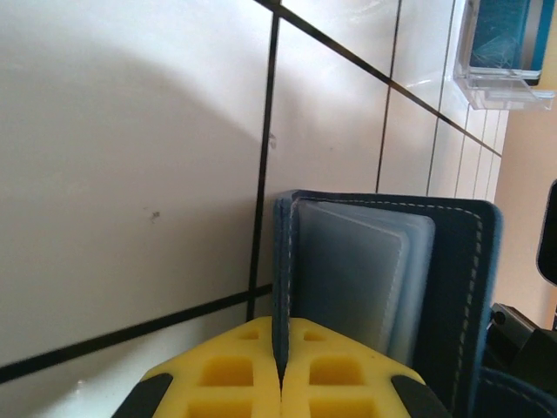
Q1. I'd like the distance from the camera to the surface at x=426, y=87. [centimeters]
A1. 23.8 centimeters

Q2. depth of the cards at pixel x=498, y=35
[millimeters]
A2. 278 millimeters

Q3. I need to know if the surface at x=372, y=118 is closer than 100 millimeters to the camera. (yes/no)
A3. No

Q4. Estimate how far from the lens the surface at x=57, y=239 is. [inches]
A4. 2.9 inches

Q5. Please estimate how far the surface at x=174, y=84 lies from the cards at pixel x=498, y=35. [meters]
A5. 0.301 meters

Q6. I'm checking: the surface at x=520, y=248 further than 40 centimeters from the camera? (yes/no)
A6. Yes

